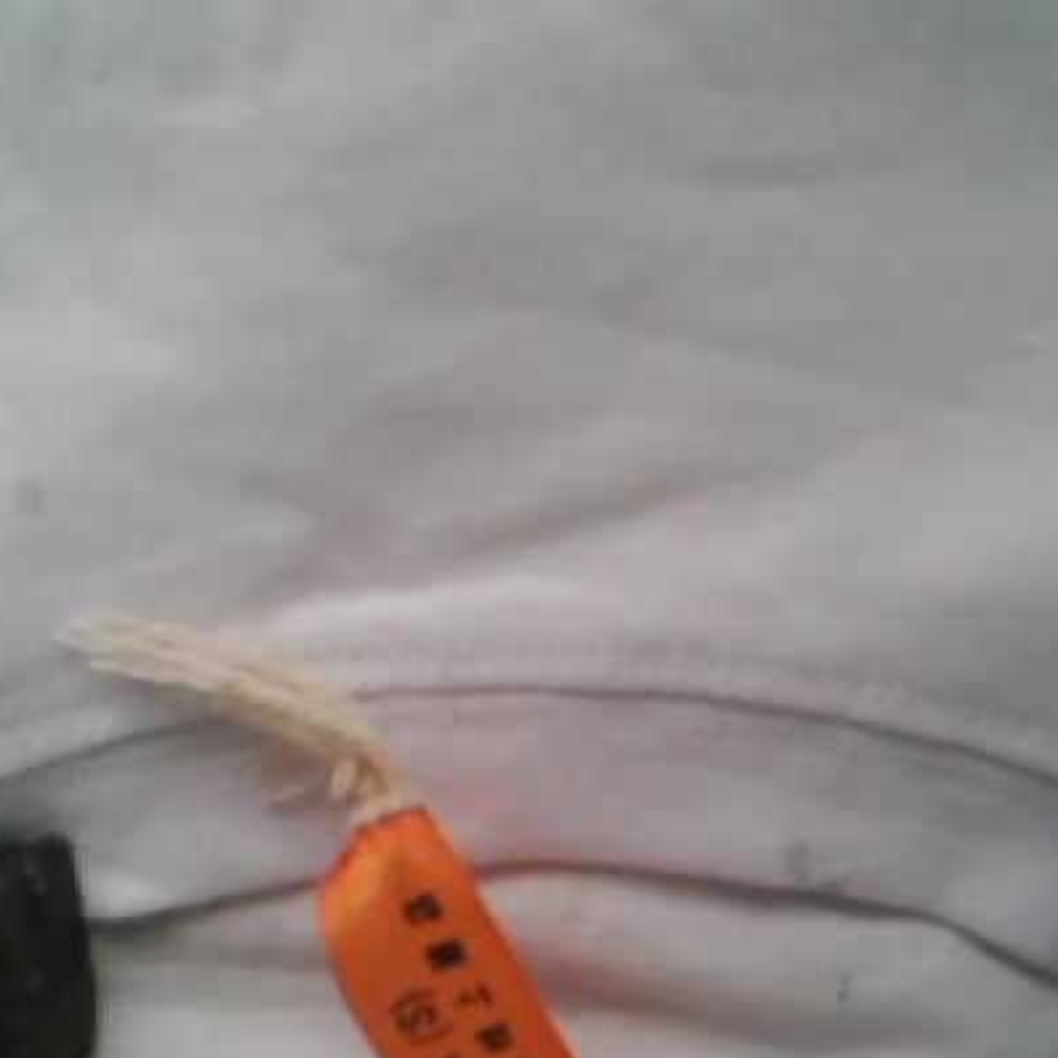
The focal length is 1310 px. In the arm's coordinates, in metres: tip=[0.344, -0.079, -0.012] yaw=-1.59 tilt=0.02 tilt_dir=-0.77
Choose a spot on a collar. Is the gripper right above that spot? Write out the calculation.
Collar: at (798, 774)
Where the gripper would land: (593, 908)
Offset right in the image ~ 0.019 m
Offset up in the image ~ 0.013 m
Image right, in the arm's axes = (cos(yaw), sin(yaw)) = (cos(-1.59), sin(-1.59)) = (-0.019, -1.000)
Image up, in the arm's axes = (-sin(yaw), cos(yaw)) = (1.000, -0.019)
Move = offset right * image right + offset up * image up = 0.019 * (-0.019, -1.000) + 0.013 * (1.000, -0.019) = (0.013, -0.019) m
Target = tip + move = (0.344, -0.079) + (0.013, -0.019) = (0.357, -0.098) m
Distance to move = sqrt(0.013**2 + (-0.019)**2) = 0.023 m
Lined up (within 0.02 m)? 0.023 >= 0.02, so no
